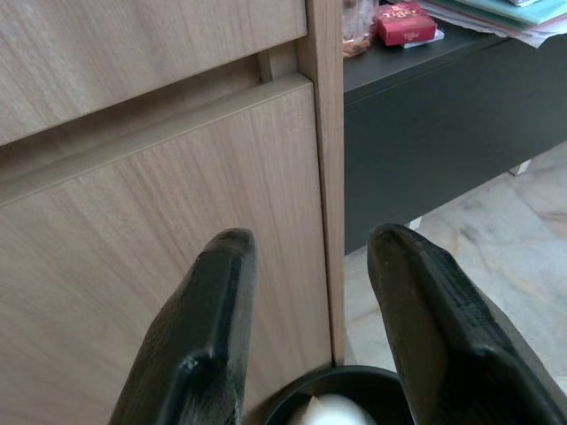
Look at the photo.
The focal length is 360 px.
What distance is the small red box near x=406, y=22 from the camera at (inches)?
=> Roughly 19.5 in.
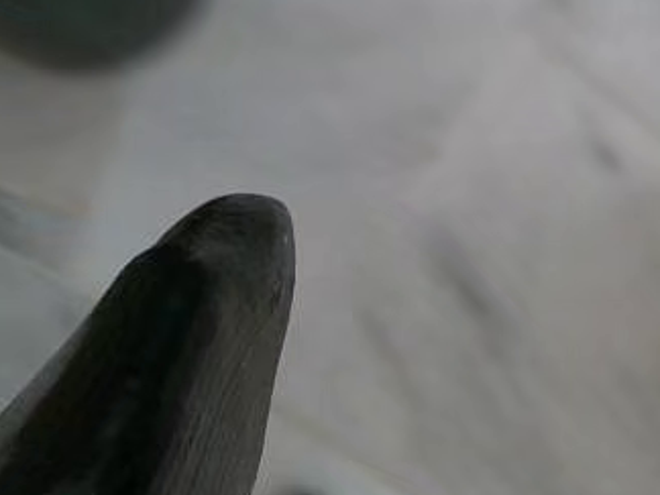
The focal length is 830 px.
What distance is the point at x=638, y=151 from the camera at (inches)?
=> Roughly 28.3 in.
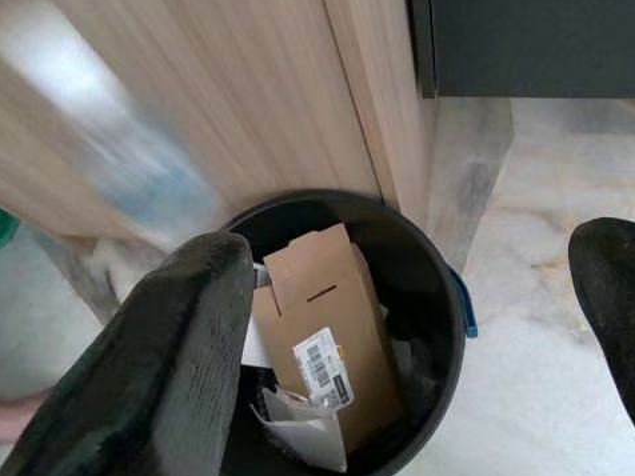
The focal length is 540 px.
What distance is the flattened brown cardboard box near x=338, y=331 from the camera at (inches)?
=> Roughly 24.7 in.
